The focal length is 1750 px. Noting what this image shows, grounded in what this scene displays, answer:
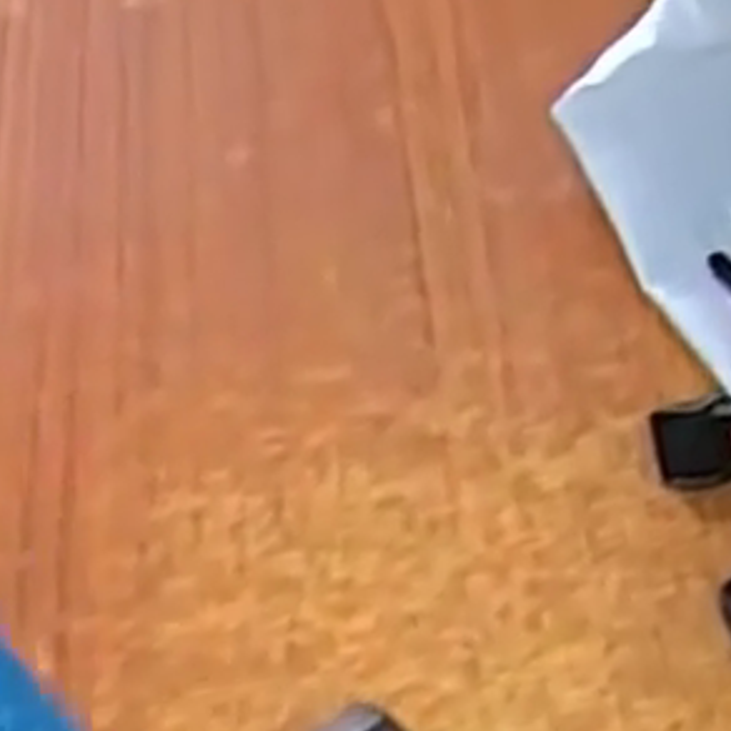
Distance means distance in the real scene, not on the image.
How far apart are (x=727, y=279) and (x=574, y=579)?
0.09 metres

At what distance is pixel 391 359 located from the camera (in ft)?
1.41

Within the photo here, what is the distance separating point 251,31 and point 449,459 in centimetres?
14.9

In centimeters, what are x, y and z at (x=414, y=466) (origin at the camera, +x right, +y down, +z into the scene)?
(1.2, 2.3, 41.2)

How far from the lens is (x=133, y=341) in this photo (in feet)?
1.43

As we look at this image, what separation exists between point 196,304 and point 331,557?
7.8 cm

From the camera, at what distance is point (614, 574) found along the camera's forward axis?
1.304ft

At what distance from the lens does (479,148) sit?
46.4 cm

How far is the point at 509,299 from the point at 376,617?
0.09 metres

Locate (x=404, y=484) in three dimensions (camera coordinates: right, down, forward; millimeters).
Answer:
(9, 27, 409)

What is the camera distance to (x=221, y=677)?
1.255 ft

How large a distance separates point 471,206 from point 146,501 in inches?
4.59

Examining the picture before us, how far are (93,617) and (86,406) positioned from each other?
57 mm

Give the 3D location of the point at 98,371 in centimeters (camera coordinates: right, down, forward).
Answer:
(-6.4, 0.1, 43.0)

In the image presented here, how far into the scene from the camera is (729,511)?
0.41 meters

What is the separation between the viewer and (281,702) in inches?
14.93

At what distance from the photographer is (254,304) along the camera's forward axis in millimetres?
436

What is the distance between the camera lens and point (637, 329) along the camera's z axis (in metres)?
0.43
